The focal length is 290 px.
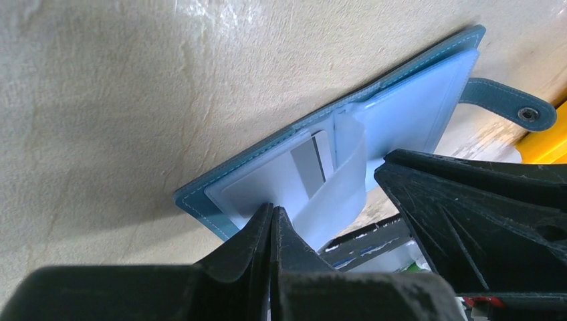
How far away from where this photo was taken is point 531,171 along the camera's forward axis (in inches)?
5.58

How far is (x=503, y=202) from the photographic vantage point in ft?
0.431

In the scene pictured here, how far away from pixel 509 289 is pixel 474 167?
0.060m

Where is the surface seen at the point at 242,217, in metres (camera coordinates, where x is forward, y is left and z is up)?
(0.143, 0.023, -0.027)

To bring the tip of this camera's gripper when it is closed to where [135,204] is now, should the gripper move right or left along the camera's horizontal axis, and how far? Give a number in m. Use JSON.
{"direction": "left", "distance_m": 0.051}

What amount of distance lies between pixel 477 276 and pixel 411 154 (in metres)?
0.072

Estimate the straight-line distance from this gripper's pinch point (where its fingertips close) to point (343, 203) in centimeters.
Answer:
4.9

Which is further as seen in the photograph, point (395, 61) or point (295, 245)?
point (395, 61)

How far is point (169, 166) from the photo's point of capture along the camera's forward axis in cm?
10.4

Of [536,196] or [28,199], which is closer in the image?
[28,199]

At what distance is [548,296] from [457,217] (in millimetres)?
45

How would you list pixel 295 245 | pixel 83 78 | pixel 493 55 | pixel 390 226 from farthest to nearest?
pixel 390 226 > pixel 493 55 > pixel 295 245 > pixel 83 78

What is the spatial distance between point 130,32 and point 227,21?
0.024 metres

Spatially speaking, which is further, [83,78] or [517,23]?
[517,23]

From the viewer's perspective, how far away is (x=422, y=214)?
15.9 centimetres

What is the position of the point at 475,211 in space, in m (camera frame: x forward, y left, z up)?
(0.137, -0.090, -0.023)

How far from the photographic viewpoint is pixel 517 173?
0.466 feet

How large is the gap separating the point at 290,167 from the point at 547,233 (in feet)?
0.363

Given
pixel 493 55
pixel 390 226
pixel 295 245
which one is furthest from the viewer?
pixel 390 226

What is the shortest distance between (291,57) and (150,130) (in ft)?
0.167

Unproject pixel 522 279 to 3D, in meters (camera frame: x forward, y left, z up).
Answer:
(0.132, -0.109, -0.054)

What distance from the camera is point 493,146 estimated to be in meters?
0.341

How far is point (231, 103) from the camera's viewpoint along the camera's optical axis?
3.85 inches

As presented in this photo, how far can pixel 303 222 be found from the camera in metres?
0.164

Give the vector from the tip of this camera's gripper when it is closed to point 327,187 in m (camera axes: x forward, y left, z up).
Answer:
(0.008, -0.029, 0.011)

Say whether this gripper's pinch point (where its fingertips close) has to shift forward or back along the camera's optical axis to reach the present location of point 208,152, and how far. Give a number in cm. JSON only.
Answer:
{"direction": "back", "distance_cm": 3.9}

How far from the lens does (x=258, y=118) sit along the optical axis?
109 mm
